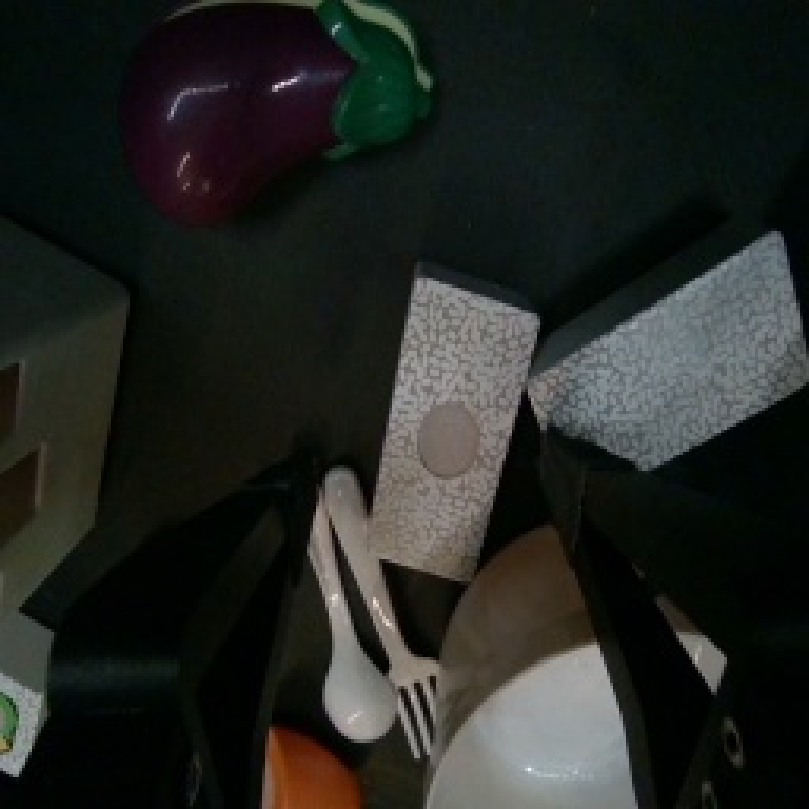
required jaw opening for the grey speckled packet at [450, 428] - 36 mm
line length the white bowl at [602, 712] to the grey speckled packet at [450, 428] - 115 mm
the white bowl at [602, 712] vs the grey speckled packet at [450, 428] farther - the white bowl
